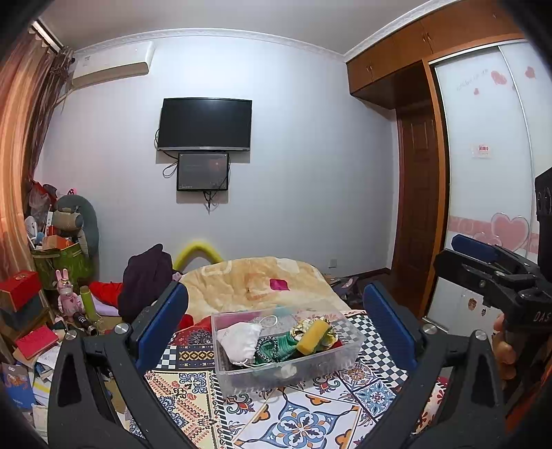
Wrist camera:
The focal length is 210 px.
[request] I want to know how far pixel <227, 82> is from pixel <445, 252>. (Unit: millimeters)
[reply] Around 1894 mm, point to point.
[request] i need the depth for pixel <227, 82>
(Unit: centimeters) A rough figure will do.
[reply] Close to 147 cm.
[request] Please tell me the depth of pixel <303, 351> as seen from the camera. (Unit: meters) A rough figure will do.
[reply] The camera is 0.29 m from pixel <303, 351>.
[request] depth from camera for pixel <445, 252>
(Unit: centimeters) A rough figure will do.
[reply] Somewhere near 11 cm.
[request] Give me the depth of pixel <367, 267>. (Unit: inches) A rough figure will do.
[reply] The camera is 89 in from pixel <367, 267>.
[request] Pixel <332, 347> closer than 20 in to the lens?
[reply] yep
